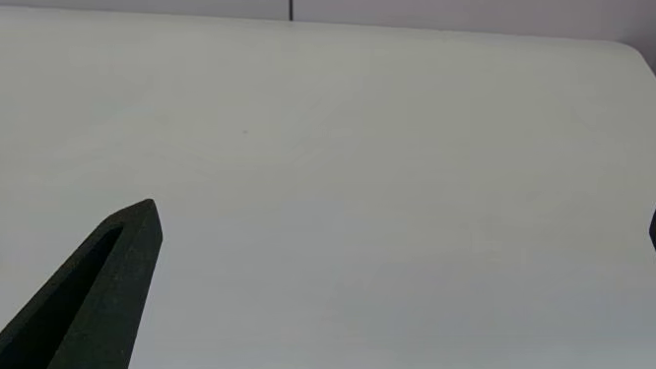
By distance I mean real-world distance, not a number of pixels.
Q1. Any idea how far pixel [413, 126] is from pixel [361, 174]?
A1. 8.4 cm

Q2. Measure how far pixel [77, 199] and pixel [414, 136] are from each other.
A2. 25.2 cm

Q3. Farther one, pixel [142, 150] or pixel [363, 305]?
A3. pixel [142, 150]

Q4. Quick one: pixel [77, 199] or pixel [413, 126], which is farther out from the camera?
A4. pixel [413, 126]

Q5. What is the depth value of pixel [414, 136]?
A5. 50.7 cm

